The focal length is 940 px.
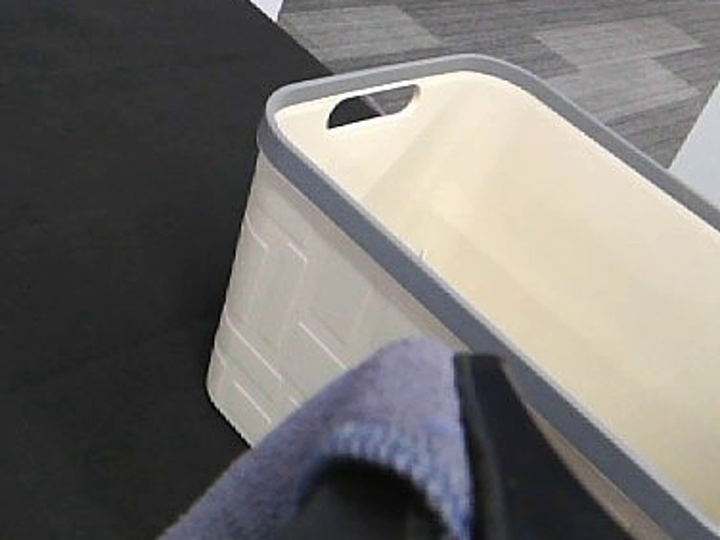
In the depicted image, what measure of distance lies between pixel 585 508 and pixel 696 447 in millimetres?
580

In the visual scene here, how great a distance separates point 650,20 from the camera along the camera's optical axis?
363.5 cm

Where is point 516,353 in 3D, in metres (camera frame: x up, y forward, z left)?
(-0.037, 0.423, -0.070)

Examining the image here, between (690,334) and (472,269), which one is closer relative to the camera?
(690,334)

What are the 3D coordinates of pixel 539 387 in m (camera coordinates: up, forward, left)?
(-0.052, 0.418, -0.079)

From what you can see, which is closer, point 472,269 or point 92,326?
point 92,326

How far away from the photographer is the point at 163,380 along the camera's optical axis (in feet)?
2.043

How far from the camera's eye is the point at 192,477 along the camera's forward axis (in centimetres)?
57.6

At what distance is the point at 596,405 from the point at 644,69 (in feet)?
9.189

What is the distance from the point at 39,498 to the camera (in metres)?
0.540

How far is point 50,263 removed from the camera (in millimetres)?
669

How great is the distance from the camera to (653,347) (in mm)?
630

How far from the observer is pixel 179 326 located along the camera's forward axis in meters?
0.661

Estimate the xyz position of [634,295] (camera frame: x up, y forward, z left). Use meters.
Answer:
(-0.018, 0.632, -0.186)

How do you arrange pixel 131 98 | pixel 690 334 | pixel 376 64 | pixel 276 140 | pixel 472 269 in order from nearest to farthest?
pixel 276 140, pixel 690 334, pixel 472 269, pixel 131 98, pixel 376 64

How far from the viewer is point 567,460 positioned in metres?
0.420

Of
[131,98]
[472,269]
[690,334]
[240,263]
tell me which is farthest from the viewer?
[131,98]

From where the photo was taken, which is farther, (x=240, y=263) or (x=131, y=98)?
(x=131, y=98)

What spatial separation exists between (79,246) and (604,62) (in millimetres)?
2772

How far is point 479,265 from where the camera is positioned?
2.305 ft

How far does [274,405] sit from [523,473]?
494 millimetres

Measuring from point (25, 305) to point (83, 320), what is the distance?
1.44 inches

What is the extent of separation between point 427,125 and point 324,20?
7.148 feet
